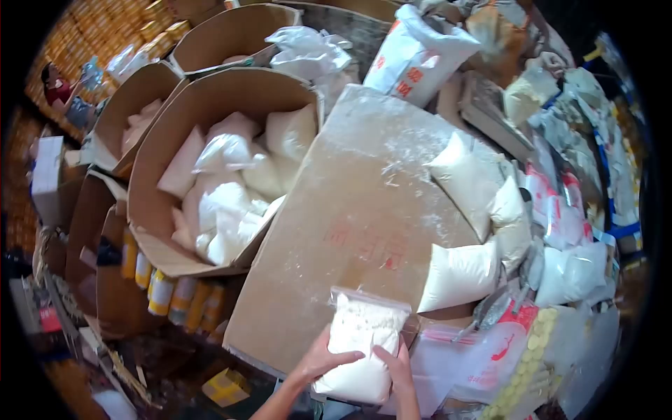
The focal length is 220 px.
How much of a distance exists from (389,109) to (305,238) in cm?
46.6

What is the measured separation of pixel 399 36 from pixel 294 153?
647 mm

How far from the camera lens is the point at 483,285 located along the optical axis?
43.2 cm

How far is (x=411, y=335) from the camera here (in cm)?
46.8

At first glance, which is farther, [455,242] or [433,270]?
[455,242]

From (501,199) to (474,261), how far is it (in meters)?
0.215

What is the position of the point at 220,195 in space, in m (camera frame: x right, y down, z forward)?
(-0.447, -0.047, 0.820)

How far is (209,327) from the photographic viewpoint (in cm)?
82.0

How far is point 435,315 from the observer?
1.560ft

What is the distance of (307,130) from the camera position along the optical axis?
0.794 metres

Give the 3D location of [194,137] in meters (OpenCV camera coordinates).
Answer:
(-0.575, -0.301, 0.774)

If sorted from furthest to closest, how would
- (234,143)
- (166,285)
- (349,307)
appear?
(234,143), (166,285), (349,307)

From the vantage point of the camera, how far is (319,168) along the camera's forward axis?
0.564 m

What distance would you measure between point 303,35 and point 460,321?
120.1 centimetres

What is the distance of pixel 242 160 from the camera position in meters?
0.800

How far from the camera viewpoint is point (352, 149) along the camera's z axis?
0.580 meters

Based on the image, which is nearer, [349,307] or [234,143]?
[349,307]

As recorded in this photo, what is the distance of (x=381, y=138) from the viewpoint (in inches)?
23.32

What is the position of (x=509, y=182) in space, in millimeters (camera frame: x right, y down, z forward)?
(583, -79, 502)

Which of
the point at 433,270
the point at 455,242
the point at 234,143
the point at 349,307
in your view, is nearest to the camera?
the point at 349,307

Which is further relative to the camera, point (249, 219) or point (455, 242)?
point (249, 219)

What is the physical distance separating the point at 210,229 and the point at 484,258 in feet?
3.328

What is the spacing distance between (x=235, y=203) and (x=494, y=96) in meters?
1.128
